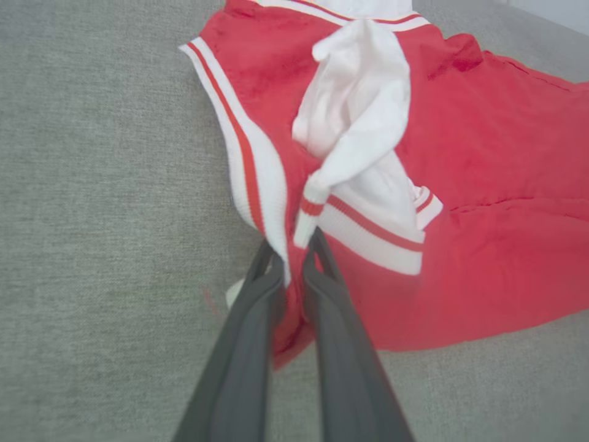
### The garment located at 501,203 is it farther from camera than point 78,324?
Yes

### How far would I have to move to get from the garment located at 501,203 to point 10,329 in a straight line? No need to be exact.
About 11 inches apart.

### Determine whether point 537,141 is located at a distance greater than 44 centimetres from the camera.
No

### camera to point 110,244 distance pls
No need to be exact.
It's 6 inches away.

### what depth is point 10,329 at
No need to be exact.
About 5 inches.

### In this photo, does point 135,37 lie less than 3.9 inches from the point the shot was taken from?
No

